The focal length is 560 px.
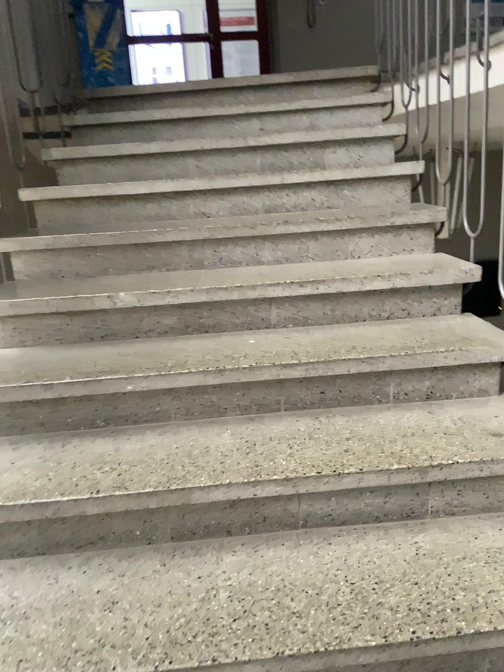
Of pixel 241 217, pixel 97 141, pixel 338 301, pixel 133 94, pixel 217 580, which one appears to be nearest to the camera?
pixel 217 580

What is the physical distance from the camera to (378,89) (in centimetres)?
268

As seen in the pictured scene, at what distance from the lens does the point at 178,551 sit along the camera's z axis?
4.13ft

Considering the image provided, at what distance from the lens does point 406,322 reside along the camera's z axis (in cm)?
174

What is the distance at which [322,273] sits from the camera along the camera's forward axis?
1754 millimetres

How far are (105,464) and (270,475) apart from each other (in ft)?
1.33

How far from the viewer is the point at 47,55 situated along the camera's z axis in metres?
2.77

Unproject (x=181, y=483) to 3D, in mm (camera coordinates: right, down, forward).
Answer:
(-156, 345, 1246)

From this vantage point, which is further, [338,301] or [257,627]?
[338,301]

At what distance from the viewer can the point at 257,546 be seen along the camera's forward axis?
1.26m

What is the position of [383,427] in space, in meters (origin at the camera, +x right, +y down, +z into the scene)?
(0.34, 0.26, 1.43)

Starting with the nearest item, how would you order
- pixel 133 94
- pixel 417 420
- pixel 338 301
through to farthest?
pixel 417 420 < pixel 338 301 < pixel 133 94

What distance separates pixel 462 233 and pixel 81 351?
4.27 ft

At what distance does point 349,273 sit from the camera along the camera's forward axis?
1.75 metres

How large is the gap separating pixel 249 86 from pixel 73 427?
2053 mm

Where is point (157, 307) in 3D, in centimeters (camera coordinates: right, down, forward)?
(-29, -7, 176)

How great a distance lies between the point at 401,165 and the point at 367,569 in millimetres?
1664

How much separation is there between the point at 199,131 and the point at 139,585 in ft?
7.11

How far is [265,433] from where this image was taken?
1.44 meters

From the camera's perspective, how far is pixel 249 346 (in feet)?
5.32

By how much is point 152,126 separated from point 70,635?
2374mm

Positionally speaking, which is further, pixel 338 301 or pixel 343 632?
pixel 338 301

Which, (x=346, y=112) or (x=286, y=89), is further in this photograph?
(x=286, y=89)
